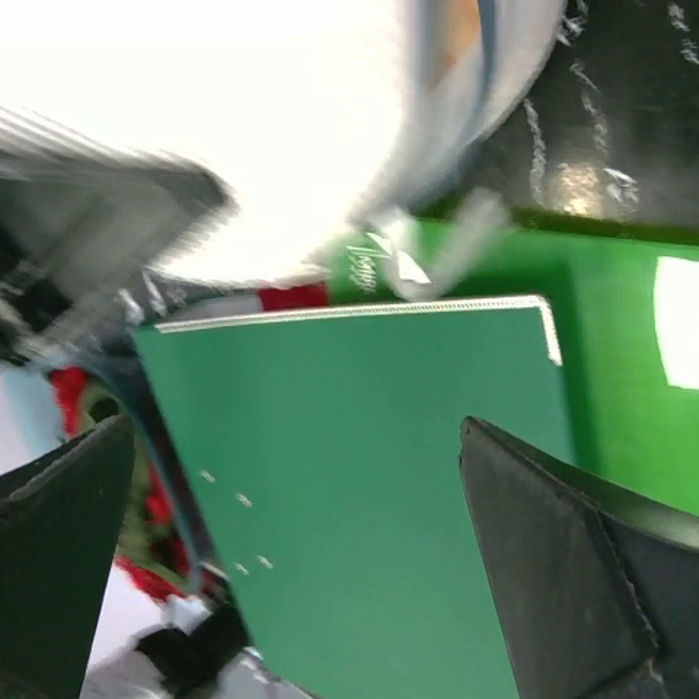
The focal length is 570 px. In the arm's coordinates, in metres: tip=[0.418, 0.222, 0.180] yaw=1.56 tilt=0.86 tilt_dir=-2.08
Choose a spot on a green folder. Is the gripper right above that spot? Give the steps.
Green folder: at (315, 421)
Where the gripper would land: (516, 298)
Gap right in the picture: about -0.097 m
Gap up in the picture: about -0.101 m
Picture right, in the arm's axes = (cos(yaw), sin(yaw)) = (cos(1.56), sin(1.56)) = (0.011, 1.000)
Picture up, in the arm's axes = (-sin(yaw), cos(yaw)) = (-1.000, 0.011)
Move = gap right * picture right + gap up * picture up = -0.097 * (0.011, 1.000) + (-0.101) * (-1.000, 0.011) = (0.100, -0.098) m
New position = tip + move = (0.418, 0.222) + (0.100, -0.098) = (0.518, 0.124) m
Distance to move = sqrt(0.100^2 + (-0.098)^2) = 0.140 m
Lined up (within 0.02 m)? 0.140 >= 0.02, so no
